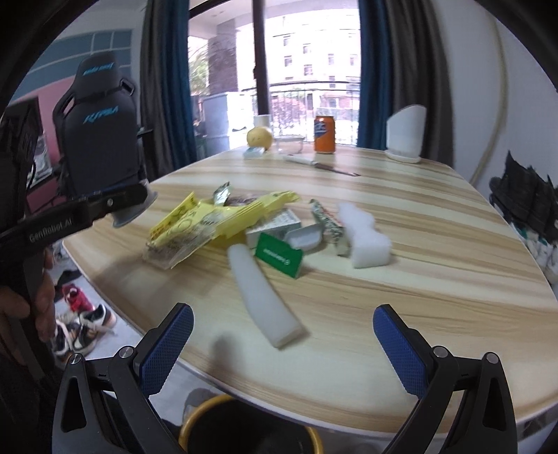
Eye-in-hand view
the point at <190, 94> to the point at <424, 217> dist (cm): 199
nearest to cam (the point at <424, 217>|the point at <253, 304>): point at <253, 304>
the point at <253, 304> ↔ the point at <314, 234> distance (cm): 9
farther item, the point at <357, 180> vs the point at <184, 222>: point at <357, 180>
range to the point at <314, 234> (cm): 19
